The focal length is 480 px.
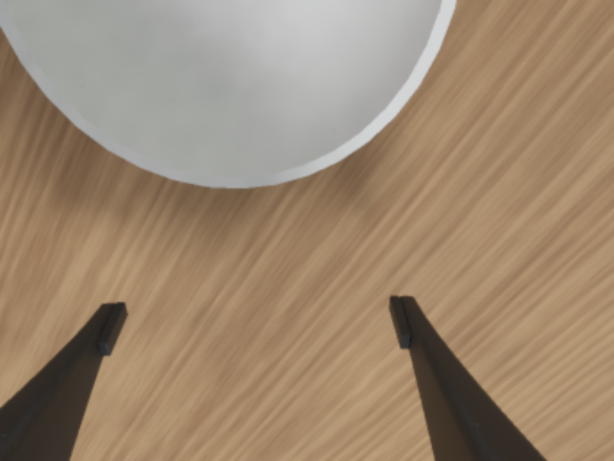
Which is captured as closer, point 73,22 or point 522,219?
point 73,22

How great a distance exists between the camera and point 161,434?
0.213 meters

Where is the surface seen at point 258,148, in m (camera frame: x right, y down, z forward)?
(-0.013, -0.021, 0.125)

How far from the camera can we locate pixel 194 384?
19.7 cm

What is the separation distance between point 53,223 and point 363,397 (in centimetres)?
13.9

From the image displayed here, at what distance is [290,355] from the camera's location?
19.1cm

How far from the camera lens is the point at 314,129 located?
12.3cm

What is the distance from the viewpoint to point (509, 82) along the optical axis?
13.9 centimetres

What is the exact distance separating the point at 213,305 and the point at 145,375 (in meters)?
0.047

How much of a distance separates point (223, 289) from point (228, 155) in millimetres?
65

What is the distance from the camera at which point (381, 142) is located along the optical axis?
14.7cm

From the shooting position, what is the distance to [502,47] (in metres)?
0.134

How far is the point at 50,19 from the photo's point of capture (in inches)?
4.20

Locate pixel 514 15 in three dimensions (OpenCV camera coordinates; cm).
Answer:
(5.5, -5.7, 13.0)

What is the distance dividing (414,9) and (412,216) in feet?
0.229
